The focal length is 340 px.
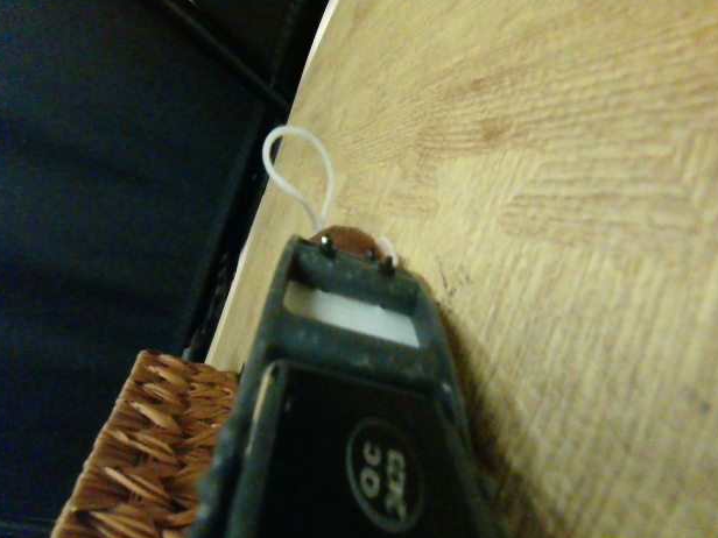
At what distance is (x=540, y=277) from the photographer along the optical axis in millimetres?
74

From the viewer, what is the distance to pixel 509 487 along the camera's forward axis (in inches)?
2.64

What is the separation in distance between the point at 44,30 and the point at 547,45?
2.599ft

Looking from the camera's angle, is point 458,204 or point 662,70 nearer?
point 662,70

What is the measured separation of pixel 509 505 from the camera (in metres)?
0.067

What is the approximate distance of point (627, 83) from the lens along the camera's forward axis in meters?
0.070

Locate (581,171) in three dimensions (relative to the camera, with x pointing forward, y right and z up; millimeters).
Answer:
(73, 43, 19)

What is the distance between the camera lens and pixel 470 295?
8.9cm

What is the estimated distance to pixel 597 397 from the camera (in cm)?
5.9

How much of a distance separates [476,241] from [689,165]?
0.141 feet

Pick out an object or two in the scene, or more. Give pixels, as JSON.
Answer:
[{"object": "brown toy", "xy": [352, 238]}]

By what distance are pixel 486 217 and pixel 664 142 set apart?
0.037 meters

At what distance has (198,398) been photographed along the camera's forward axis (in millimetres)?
261

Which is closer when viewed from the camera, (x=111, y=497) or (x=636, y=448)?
(x=636, y=448)

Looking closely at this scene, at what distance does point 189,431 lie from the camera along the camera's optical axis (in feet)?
0.737

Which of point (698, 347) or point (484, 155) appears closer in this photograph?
point (698, 347)

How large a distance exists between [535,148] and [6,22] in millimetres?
824

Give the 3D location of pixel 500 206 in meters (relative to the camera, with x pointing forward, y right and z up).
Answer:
(0.089, 0.034, 0.015)
